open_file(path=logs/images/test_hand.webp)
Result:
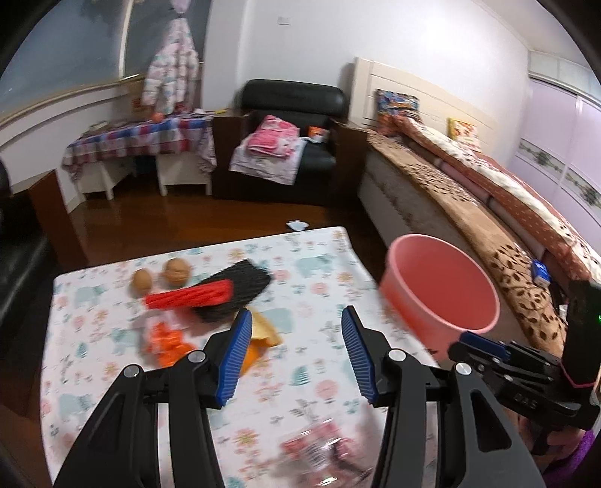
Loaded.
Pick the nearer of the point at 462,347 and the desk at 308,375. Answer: The point at 462,347
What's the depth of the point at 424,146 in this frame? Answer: Around 109 centimetres
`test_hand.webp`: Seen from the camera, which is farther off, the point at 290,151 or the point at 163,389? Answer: The point at 290,151
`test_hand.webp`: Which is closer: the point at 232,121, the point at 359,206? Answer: The point at 232,121
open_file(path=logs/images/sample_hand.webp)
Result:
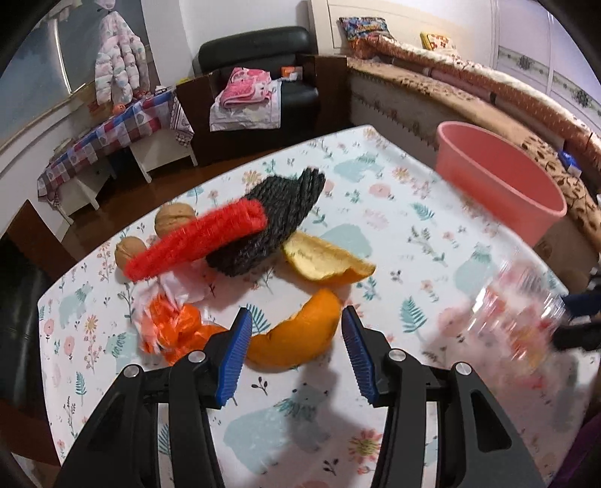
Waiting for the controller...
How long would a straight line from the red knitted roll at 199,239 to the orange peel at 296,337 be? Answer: Around 7 centimetres
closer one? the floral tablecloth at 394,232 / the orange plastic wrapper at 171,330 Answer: The orange plastic wrapper
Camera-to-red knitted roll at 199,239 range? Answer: Around 11 centimetres
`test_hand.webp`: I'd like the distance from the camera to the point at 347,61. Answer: Around 138 centimetres
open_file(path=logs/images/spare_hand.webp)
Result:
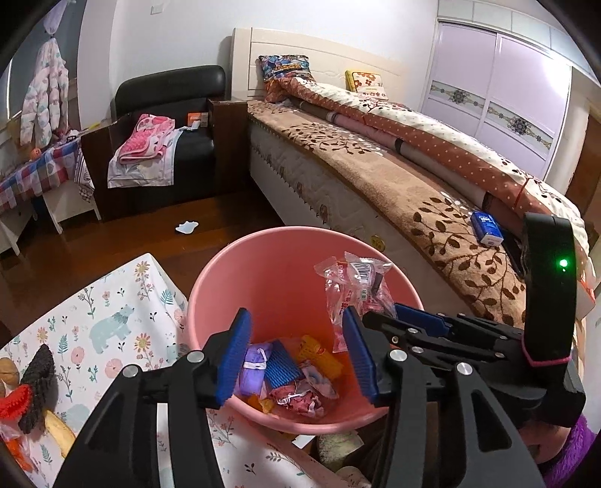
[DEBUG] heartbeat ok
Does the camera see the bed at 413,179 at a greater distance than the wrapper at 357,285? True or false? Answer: True
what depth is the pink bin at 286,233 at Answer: Around 27 centimetres
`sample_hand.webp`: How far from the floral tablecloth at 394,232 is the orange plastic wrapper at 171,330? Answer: Around 18 centimetres
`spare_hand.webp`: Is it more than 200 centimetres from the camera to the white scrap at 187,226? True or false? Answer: False
